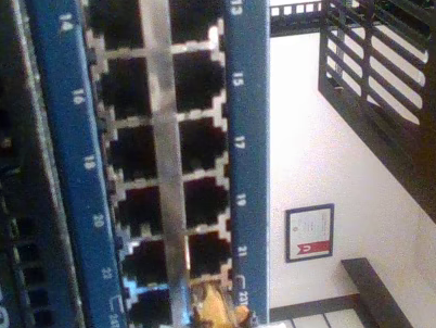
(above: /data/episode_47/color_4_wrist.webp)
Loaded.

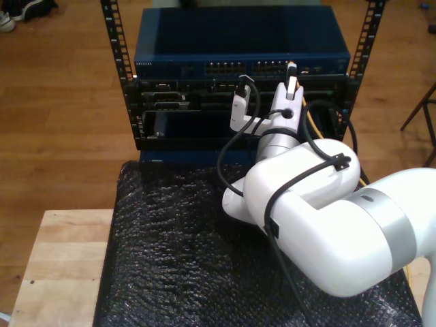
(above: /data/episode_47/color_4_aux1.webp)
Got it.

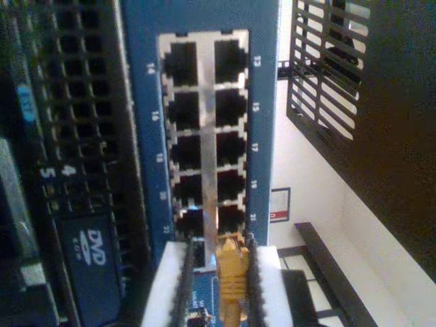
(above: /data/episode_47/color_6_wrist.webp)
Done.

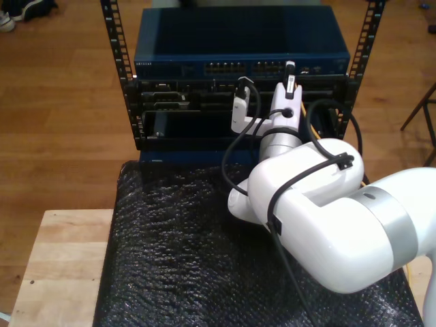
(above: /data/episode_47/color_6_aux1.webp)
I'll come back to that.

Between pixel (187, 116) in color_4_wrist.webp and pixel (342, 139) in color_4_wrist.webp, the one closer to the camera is pixel (187, 116) in color_4_wrist.webp.
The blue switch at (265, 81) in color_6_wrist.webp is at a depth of 5 inches.
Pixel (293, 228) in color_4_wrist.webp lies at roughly 121 inches from the camera.
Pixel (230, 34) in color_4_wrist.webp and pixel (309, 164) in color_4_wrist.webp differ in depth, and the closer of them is pixel (230, 34) in color_4_wrist.webp.
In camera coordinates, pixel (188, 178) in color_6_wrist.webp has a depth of 6 inches.
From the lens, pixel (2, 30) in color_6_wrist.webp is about 4 inches away.
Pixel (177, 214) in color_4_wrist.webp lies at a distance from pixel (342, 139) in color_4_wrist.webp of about 113 inches.
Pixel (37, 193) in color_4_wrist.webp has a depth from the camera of 5 inches.
